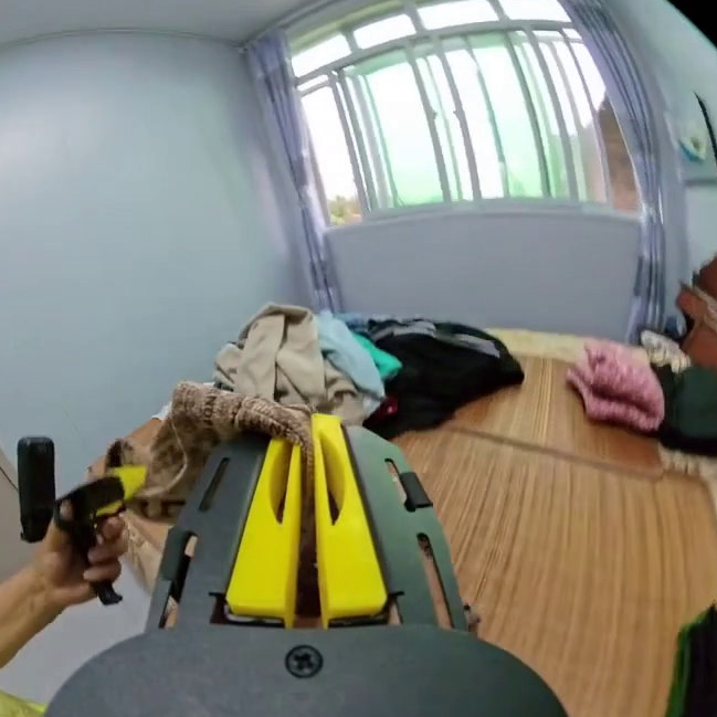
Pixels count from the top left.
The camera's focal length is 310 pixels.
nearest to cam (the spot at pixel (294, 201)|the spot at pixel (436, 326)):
the spot at pixel (436, 326)
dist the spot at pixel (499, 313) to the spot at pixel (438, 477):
1.77 m
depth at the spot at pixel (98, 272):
1.33 m
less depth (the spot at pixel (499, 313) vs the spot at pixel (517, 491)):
the spot at pixel (517, 491)
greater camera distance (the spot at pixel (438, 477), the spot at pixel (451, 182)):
the spot at pixel (451, 182)
